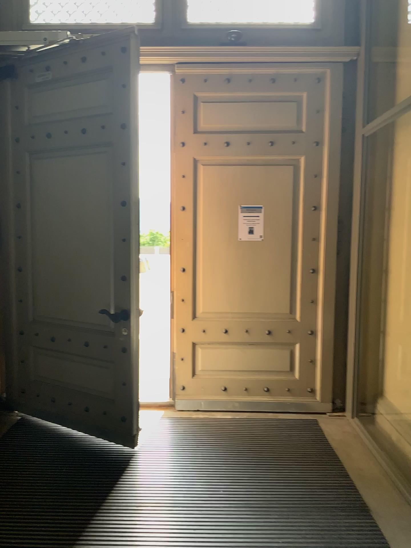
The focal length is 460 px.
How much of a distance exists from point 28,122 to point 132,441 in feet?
8.47

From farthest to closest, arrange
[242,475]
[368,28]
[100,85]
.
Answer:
[368,28], [100,85], [242,475]

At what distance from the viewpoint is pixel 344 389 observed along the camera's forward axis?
3867 mm

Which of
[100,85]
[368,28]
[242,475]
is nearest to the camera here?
[242,475]

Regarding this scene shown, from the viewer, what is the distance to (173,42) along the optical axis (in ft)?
12.0

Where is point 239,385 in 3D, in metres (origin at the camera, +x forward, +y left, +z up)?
(3.95, -0.30, -1.02)

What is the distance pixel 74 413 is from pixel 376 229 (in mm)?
2808

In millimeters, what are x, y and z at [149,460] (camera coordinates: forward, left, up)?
(3082, 370, -1297)

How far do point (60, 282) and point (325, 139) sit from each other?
2.43m

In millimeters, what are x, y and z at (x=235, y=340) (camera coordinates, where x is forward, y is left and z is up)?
(3920, -264, -621)

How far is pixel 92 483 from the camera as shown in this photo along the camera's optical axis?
2.80 m

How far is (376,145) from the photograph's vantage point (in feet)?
12.0

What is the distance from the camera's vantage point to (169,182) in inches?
152

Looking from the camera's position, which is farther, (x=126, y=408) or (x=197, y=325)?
(x=197, y=325)

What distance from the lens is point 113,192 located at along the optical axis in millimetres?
3211

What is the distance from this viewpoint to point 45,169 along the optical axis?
11.7 ft

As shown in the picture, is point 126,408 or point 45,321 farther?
point 45,321

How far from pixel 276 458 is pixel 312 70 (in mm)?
2975

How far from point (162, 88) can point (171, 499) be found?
3.03m

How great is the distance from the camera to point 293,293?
3867 millimetres

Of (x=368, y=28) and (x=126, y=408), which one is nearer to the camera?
(x=126, y=408)

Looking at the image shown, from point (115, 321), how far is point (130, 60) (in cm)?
180

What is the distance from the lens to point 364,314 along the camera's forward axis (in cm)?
378
